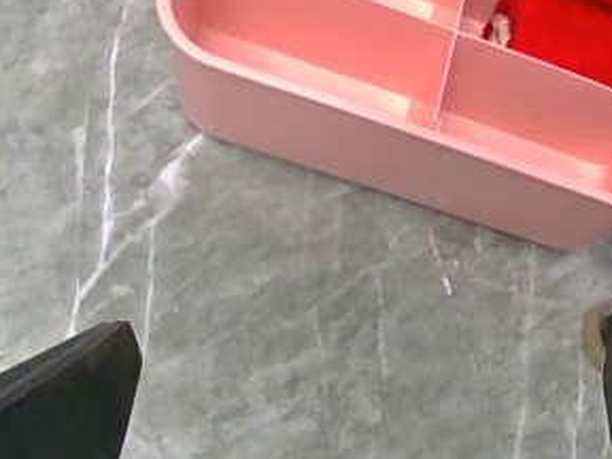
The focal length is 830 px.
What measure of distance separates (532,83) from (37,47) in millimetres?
226

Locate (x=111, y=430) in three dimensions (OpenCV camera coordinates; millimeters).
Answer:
(-32, 33, 142)

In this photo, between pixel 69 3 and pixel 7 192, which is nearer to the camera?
pixel 7 192

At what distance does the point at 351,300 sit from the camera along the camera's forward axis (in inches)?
15.06

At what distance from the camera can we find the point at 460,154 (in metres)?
0.33

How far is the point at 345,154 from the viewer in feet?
1.19

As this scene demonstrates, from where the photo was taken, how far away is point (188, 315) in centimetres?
36.8

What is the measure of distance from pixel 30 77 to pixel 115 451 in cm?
28.2

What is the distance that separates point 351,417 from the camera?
366mm

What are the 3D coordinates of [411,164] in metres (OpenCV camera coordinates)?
(0.045, -0.027, 0.352)

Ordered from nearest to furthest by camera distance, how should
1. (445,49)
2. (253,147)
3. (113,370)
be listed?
(113,370) < (445,49) < (253,147)

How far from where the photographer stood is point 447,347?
383 mm

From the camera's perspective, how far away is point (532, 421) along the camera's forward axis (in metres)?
0.38

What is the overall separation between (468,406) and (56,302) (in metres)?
0.19

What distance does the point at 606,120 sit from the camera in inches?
15.10

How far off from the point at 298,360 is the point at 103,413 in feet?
0.78

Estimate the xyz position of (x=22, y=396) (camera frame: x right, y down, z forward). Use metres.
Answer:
(-0.036, 0.022, 0.111)

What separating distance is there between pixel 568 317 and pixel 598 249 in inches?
1.65

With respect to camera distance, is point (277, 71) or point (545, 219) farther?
point (277, 71)

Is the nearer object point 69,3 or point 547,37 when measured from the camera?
point 547,37

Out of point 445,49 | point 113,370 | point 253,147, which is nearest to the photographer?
point 113,370

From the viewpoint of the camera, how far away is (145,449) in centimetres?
34.7

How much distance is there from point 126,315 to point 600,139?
239mm
